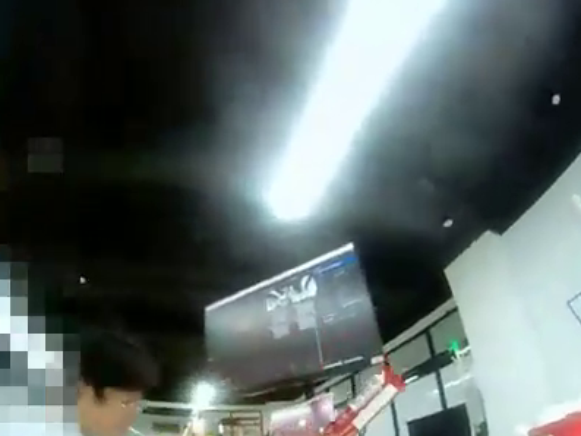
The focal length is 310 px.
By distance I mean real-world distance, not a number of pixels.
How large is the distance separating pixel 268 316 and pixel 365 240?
2.018m

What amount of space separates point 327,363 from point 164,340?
3660mm

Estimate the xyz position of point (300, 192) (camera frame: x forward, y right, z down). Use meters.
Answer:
(1.980, 0.066, -0.165)

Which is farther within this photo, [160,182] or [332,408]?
[160,182]

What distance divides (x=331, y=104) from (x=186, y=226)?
5.038ft

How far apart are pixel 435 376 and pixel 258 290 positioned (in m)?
3.592

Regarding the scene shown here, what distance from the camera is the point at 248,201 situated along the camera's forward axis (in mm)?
2355

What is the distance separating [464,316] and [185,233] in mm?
2734

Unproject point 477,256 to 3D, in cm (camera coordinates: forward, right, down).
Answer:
(266.8, 185.7, 26.9)

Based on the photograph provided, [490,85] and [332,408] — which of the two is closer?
[332,408]

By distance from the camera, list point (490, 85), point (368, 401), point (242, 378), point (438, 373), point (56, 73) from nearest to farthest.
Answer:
point (368, 401), point (242, 378), point (56, 73), point (490, 85), point (438, 373)

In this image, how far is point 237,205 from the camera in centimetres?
237.8

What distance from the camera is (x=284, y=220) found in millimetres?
2534

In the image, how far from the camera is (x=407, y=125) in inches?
79.66

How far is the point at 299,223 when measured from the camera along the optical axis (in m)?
2.572

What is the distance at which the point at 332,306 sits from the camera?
81.1 cm

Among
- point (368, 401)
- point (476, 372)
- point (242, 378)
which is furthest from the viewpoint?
point (476, 372)

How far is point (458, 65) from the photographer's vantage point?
1.676 m

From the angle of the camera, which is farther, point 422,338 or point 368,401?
point 422,338

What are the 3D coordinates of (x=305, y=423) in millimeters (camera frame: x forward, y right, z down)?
(704, 49, 548)

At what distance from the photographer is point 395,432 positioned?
3.560m

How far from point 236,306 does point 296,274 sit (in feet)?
0.815

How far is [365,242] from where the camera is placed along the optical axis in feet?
9.163
